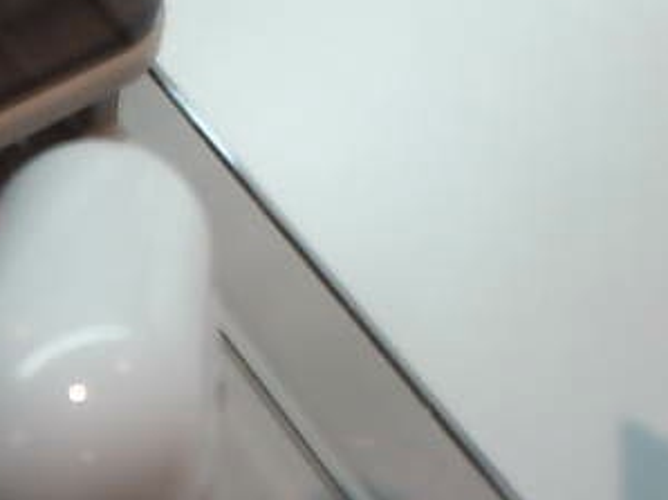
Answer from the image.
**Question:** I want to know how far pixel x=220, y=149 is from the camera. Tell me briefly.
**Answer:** The camera's distance to pixel x=220, y=149 comes out to 6.8 inches.

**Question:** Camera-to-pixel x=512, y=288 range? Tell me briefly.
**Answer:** The z-distance from the camera to pixel x=512, y=288 is 11.3 inches.

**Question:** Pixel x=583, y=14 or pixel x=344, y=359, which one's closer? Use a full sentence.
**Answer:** Of pixel x=344, y=359 and pixel x=583, y=14, the shallower in depth is pixel x=344, y=359.

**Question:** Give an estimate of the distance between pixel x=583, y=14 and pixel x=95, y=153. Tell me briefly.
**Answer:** Between pixel x=583, y=14 and pixel x=95, y=153, the distance is 11.4 inches.

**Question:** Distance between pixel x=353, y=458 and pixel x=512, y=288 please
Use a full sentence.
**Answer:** In the real scene, pixel x=353, y=458 and pixel x=512, y=288 are separated by 4.6 inches, point to point.

